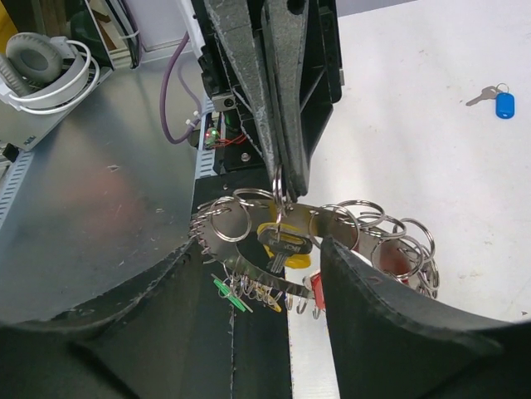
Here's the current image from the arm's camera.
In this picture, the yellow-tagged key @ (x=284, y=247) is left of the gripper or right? The side of the gripper that the yellow-tagged key @ (x=284, y=247) is on is the right.
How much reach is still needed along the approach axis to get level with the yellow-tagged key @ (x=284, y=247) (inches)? The forward distance from the fingertips along the gripper's axis to the yellow-tagged key @ (x=284, y=247) is 0.3 inches.
